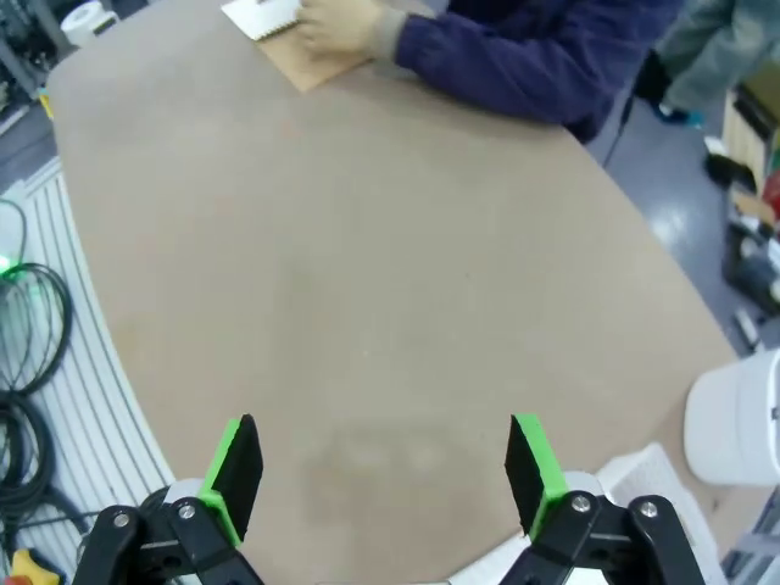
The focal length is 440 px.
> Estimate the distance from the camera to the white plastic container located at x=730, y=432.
Somewhere near 31.8 centimeters.
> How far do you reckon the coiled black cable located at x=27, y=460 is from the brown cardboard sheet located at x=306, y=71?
Approximately 72.4 centimeters.
